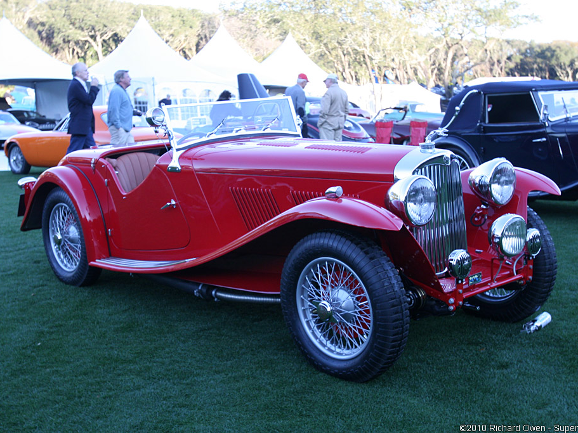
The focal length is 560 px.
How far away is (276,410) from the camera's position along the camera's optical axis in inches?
103

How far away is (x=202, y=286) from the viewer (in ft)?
11.5

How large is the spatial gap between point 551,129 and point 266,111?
4147 millimetres

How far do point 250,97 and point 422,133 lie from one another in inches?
179

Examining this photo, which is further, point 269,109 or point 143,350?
point 269,109

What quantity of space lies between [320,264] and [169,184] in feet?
4.54

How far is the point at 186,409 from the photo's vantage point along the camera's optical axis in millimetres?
2633

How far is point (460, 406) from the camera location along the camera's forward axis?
8.54 feet

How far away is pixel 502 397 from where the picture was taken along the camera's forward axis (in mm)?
2679

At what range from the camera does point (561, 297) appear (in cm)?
404

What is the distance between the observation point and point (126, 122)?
317 inches

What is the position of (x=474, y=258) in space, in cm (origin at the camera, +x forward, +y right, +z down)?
(336, 112, 25)

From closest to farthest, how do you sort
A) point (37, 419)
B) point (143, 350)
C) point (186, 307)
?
point (37, 419), point (143, 350), point (186, 307)

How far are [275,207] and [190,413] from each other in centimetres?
128

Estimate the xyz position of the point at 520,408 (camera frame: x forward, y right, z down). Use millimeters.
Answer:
(2571, 1065, 884)

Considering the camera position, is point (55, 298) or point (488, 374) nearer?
point (488, 374)

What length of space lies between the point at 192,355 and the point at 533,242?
2043mm

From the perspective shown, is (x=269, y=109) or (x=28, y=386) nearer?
(x=28, y=386)

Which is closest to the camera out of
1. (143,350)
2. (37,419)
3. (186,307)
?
(37,419)

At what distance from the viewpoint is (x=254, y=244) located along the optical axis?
344cm

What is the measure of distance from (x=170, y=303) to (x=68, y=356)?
97cm

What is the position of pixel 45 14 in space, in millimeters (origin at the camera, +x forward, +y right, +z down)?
(45318, -19752, -16447)

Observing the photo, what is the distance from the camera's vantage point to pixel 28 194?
501 cm
